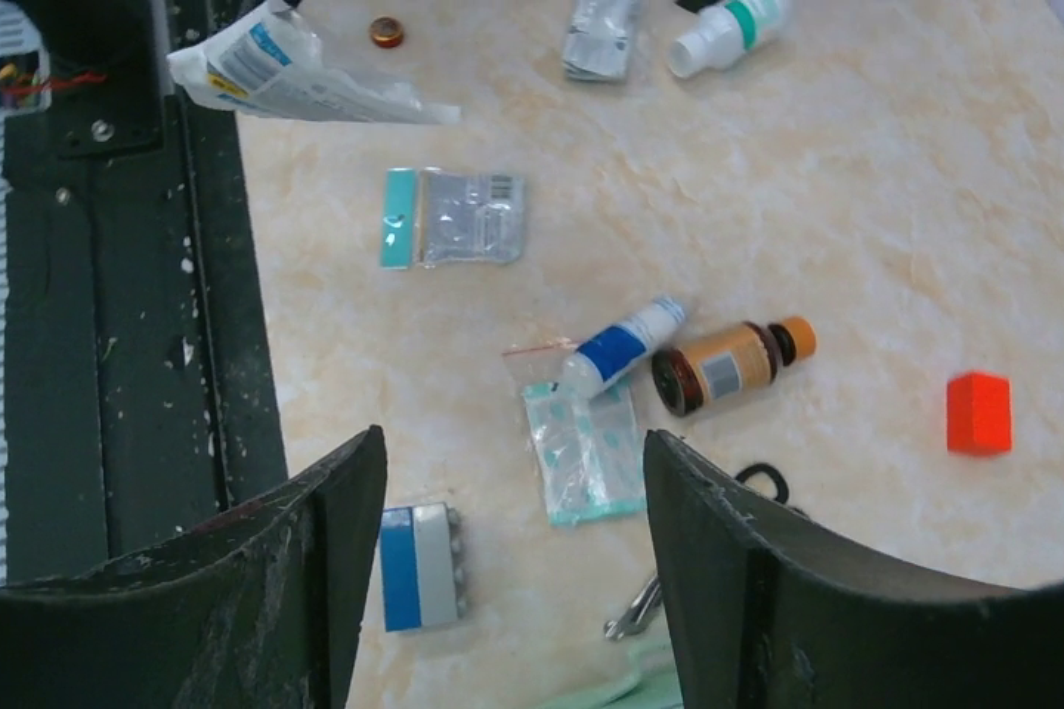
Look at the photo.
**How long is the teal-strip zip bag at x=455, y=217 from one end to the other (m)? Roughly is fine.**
Around 0.10 m, longest side.

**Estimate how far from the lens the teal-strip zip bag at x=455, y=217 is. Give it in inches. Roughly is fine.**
Approximately 17 in.

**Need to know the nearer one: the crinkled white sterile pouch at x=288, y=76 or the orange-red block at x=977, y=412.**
Looks like the crinkled white sterile pouch.

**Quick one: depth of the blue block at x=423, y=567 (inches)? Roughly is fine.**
That's 14 in.

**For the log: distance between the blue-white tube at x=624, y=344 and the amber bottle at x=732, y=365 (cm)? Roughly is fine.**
Roughly 7 cm in a straight line.

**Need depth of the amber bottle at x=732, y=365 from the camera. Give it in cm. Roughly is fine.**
It's 38 cm away.

